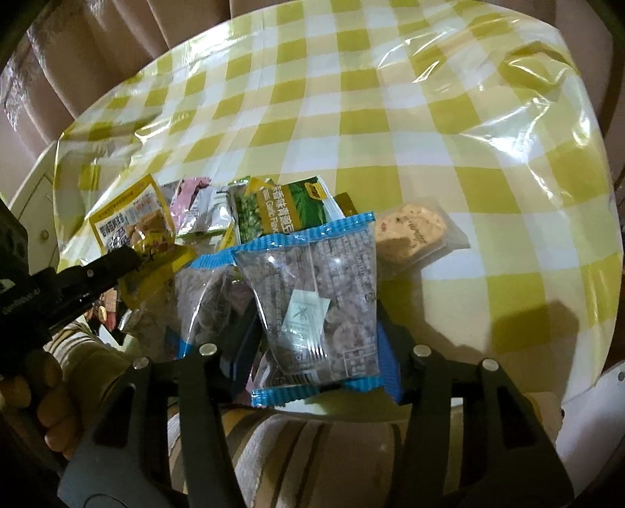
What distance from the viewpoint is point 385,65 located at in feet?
0.911

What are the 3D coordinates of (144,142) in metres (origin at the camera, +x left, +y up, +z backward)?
(0.350, 0.216, -0.368)

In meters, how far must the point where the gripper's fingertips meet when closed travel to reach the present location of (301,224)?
0.055

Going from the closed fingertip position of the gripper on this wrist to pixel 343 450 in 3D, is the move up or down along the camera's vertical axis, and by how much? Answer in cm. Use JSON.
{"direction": "down", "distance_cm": 5.0}

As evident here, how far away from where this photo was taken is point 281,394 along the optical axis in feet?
0.316

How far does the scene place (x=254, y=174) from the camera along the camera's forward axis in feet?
0.767

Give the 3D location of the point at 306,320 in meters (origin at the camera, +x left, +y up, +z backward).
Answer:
(0.003, -0.032, -0.102)

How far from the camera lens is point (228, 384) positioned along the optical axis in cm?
6.7

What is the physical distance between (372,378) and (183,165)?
1.137 ft

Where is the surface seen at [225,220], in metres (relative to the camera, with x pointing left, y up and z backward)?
(0.073, 0.022, -0.189)

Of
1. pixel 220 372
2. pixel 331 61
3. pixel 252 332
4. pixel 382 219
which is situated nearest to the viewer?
pixel 220 372

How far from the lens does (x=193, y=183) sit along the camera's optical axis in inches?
9.17

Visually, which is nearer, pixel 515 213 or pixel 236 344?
pixel 236 344

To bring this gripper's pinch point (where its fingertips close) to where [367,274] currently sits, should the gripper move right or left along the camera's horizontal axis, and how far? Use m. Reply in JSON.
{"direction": "right", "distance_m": 0.022}

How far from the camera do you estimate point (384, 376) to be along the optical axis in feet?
0.256

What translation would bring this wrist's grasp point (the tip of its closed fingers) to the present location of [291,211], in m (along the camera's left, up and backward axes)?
(0.016, 0.060, -0.026)

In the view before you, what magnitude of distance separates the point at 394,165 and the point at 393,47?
0.852ft

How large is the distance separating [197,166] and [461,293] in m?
0.323

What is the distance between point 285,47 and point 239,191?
35.4 centimetres

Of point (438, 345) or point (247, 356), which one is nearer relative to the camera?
point (247, 356)

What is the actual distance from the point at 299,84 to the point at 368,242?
327mm

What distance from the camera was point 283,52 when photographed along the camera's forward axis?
326 mm

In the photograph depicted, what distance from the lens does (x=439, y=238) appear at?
143mm

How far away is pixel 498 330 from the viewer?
114mm

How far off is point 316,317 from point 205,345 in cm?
4.9

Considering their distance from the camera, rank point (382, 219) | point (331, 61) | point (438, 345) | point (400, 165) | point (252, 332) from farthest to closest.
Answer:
point (331, 61)
point (400, 165)
point (382, 219)
point (438, 345)
point (252, 332)

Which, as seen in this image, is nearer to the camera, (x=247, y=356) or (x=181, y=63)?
(x=247, y=356)
